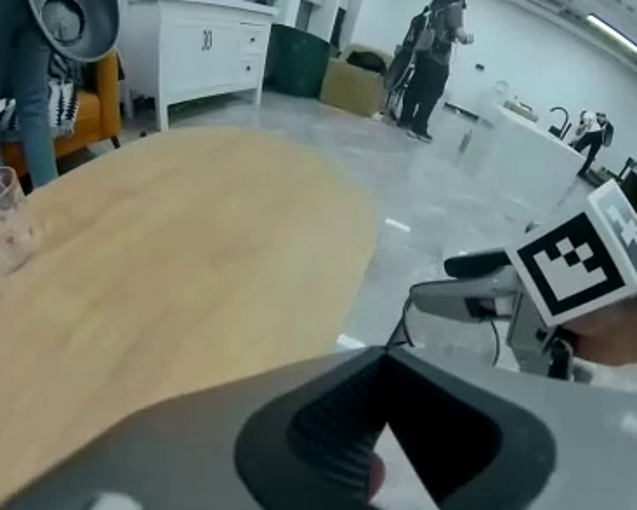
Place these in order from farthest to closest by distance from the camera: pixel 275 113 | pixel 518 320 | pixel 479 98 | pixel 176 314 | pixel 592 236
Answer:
pixel 479 98, pixel 275 113, pixel 176 314, pixel 518 320, pixel 592 236

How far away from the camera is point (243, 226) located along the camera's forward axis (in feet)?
1.166

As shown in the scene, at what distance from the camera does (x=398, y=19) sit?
11.636 feet

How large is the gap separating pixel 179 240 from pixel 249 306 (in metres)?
0.127

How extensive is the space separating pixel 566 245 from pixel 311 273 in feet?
0.846

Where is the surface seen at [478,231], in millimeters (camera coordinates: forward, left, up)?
(1250, -860, 112)

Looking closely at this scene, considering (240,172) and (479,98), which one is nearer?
(240,172)

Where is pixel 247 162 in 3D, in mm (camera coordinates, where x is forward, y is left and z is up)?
(476, 137, 168)

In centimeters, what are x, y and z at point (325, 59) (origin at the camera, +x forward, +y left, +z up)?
(216.7, 1.6, 188.5)

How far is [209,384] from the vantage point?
0.707 ft

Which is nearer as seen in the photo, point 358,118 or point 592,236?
point 592,236

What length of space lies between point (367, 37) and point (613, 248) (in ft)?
17.193

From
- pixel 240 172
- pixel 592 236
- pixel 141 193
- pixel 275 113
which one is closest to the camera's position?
pixel 592 236

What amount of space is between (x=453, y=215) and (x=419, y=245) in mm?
419

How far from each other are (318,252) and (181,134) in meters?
0.418

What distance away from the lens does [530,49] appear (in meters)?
2.787

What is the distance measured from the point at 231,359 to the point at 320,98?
2.773 m

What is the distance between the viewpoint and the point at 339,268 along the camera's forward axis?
0.332 m

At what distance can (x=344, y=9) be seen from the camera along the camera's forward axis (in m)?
3.068

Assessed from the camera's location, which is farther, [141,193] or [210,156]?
[210,156]

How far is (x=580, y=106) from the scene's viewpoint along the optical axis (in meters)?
2.832

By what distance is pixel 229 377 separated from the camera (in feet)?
0.731

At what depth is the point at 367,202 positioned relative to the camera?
1.484 feet
